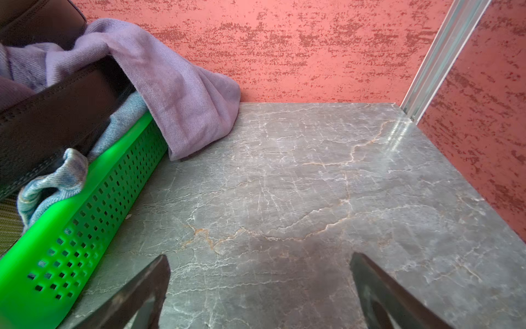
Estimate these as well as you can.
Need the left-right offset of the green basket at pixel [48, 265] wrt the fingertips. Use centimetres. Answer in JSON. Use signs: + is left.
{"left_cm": 15.8}

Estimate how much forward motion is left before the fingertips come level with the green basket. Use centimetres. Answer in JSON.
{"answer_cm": 2.7}

